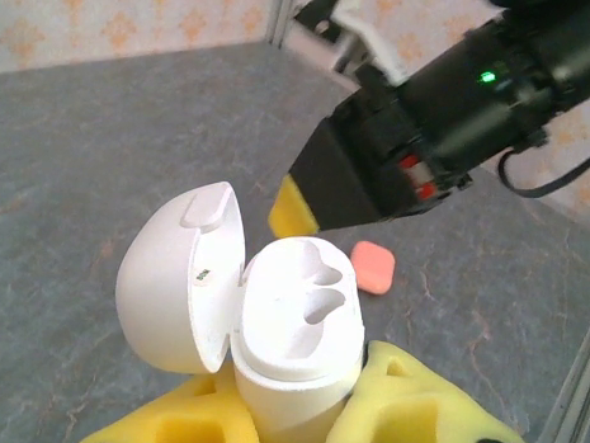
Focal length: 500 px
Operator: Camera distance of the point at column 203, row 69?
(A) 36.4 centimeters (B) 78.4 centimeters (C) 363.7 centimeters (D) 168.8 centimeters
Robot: B
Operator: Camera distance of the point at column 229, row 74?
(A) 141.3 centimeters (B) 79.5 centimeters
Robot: B
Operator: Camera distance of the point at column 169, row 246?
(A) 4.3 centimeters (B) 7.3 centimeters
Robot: B
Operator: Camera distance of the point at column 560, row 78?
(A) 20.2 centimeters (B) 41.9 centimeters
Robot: A
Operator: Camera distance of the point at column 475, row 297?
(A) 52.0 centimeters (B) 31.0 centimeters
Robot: A
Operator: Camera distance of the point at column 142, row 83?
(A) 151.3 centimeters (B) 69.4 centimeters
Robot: B
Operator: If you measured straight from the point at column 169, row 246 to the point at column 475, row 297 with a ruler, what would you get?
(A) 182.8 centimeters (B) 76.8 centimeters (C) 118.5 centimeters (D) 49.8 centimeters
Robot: D
